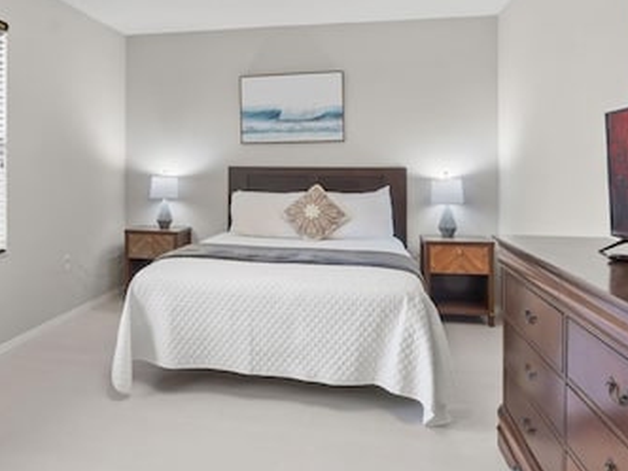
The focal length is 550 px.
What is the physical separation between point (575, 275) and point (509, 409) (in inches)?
41.5

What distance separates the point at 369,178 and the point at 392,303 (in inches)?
91.8

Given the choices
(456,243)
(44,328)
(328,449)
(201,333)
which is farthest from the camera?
(456,243)

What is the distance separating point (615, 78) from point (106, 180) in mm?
4007

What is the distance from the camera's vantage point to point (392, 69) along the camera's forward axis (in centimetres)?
508

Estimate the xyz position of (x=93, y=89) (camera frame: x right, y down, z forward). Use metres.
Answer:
(-1.98, -1.31, 4.58)

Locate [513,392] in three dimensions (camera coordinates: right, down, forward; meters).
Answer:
(0.79, 0.63, 2.50)

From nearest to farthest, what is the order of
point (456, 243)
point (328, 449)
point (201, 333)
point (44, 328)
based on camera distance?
point (328, 449) < point (201, 333) < point (44, 328) < point (456, 243)

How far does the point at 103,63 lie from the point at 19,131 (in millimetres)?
1465

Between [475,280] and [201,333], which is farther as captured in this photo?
[475,280]

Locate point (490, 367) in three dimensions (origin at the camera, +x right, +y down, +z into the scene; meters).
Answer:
(1.07, 0.81, 3.77)

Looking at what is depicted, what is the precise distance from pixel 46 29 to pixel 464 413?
149 inches

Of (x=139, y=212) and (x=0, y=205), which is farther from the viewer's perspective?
(x=139, y=212)

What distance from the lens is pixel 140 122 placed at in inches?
208

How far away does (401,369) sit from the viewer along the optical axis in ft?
9.62

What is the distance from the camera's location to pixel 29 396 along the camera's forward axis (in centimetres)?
286

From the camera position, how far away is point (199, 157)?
5.30m

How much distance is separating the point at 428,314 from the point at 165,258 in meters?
1.61

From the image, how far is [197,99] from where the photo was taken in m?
5.21

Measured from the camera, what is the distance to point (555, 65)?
11.3 feet

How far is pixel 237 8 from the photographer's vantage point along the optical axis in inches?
174

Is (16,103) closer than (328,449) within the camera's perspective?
No

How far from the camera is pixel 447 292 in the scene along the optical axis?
5124mm
